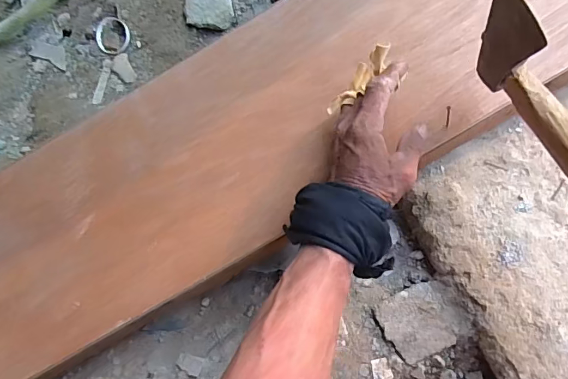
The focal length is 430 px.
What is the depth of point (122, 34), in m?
0.64
